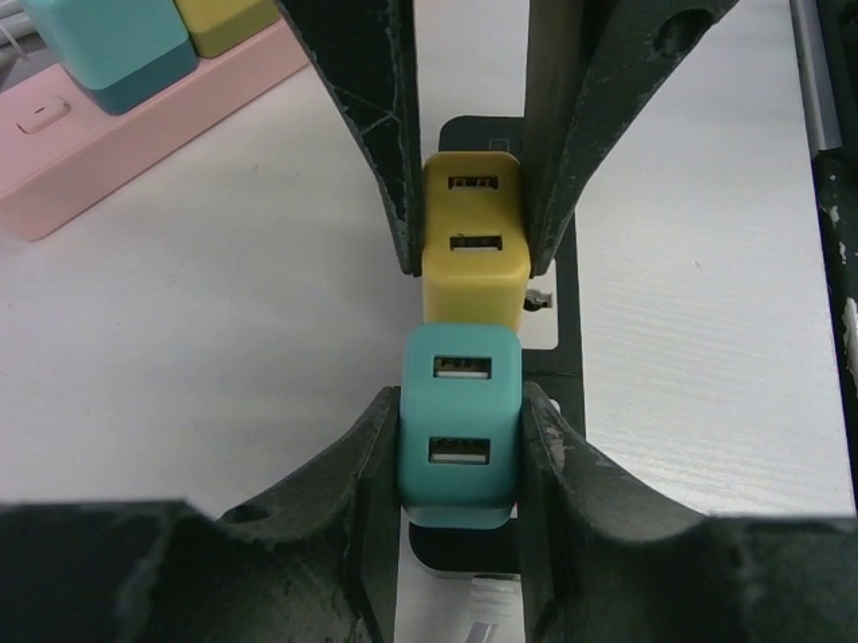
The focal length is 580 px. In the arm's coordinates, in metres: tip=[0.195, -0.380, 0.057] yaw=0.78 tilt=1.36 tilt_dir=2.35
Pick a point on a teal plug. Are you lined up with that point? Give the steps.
Teal plug: pixel (461, 381)
Going straight down, the gripper lands at: (461, 395)
Offset right in the picture ≈ 0.001 m
Offset up in the picture ≈ -0.006 m (measured parallel to the ground, though from here the point appears above the landing spot)
Picture right, in the arm's axes = (cos(yaw), sin(yaw)) = (cos(0.78), sin(0.78)) = (0.711, 0.703)
Picture up, in the arm's axes = (-sin(yaw), cos(yaw)) = (-0.703, 0.711)
Move = offset right × picture right + offset up × picture up = 0.001 × (0.711, 0.703) + (-0.006) × (-0.703, 0.711) = (0.005, -0.004) m
Target = tip + move = (0.195, -0.380) + (0.005, -0.004) = (0.200, -0.384) m
Distance to move = √(0.005² + (-0.004)²) = 0.006 m
Lined up (within 0.02 m)? 0.006 < 0.02, so yes
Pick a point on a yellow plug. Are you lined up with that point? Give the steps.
Yellow plug: pixel (477, 257)
Going straight down, the gripper lands at: (461, 395)
Offset right in the picture ≈ 0.004 m
Offset up in the picture ≈ 0.024 m
Picture right, in the arm's axes = (cos(yaw), sin(yaw)) = (cos(0.78), sin(0.78)) = (0.711, 0.703)
Picture up, in the arm's axes = (-sin(yaw), cos(yaw)) = (-0.703, 0.711)
Move = offset right × picture right + offset up × picture up = 0.004 × (0.711, 0.703) + 0.024 × (-0.703, 0.711) = (-0.014, 0.020) m
Target = tip + move = (0.195, -0.380) + (-0.014, 0.020) = (0.181, -0.360) m
Distance to move = √((-0.014)² + 0.020²) = 0.024 m
Lined up (within 0.02 m)? 0.024 ≥ 0.02, so no
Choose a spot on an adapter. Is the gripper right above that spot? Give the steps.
Adapter: pixel (35, 154)
Going straight down, the gripper lands at: (461, 395)
Offset right in the picture ≈ -0.152 m
Offset up in the picture ≈ 0.097 m
Picture right, in the arm's axes = (cos(yaw), sin(yaw)) = (cos(0.78), sin(0.78)) = (0.711, 0.703)
Picture up, in the arm's axes = (-sin(yaw), cos(yaw)) = (-0.703, 0.711)
Move = offset right × picture right + offset up × picture up = -0.152 × (0.711, 0.703) + 0.097 × (-0.703, 0.711) = (-0.176, -0.038) m
Target = tip + move = (0.195, -0.380) + (-0.176, -0.038) = (0.019, -0.418) m
Distance to move = √((-0.176)² + (-0.038)²) = 0.180 m
Lined up (within 0.02 m)? 0.180 ≥ 0.02, so no
